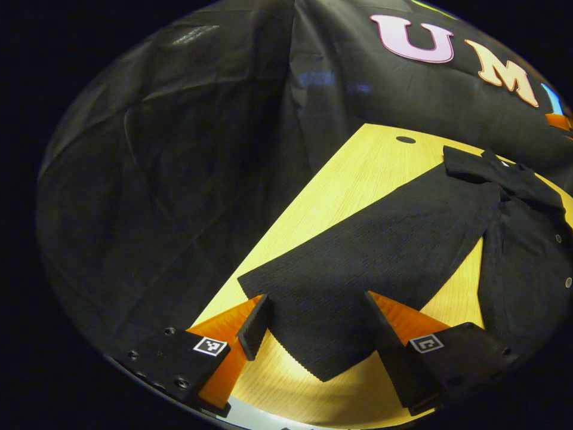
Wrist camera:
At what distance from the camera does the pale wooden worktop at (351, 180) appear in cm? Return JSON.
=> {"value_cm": 25.8}
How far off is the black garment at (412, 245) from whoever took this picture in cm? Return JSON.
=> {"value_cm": 14.9}
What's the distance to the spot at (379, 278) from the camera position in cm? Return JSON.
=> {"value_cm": 13.3}
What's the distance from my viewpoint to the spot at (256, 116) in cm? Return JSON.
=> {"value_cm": 47.5}
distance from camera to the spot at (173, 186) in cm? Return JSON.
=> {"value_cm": 33.5}
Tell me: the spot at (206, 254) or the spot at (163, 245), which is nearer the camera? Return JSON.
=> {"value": "spot at (163, 245)"}
